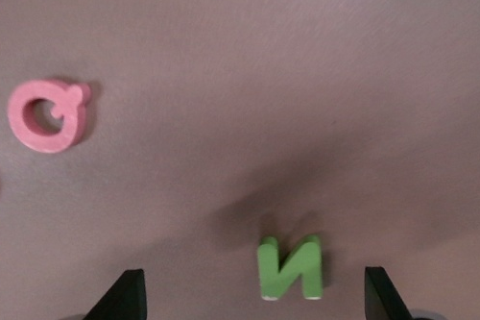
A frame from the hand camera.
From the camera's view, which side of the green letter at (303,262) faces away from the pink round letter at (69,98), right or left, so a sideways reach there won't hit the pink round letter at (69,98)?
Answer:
right
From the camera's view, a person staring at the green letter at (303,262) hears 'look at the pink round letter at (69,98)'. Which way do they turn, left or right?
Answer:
left
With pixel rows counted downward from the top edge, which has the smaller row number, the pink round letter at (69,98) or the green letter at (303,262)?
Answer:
the pink round letter
